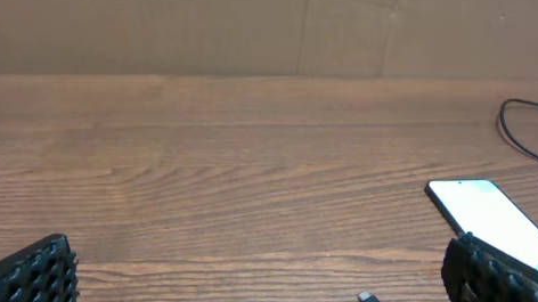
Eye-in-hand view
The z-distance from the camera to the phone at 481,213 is 14 inches.
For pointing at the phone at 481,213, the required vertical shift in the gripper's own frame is down.
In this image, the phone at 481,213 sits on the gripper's right.
